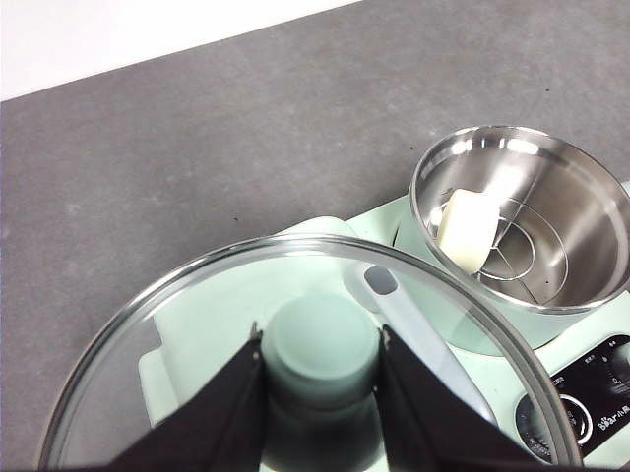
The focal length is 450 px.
Q1. At what distance from the camera does the point at column 231, row 93 appear? Round it.
A1. 57 cm

Q2. How much more depth does the point at column 282, row 175 have than the point at column 572, row 243? Round it.
A2. 14 cm

Q3. Who is nearer to the camera, the point at column 6, row 210 or the point at column 91, row 402?
A3. the point at column 91, row 402

Q4. Compute the depth of the point at column 104, row 23 in camera coordinates. Round it.
A4. 53 cm

Q5. depth of the point at column 91, row 55
Round it.
A5. 55 cm

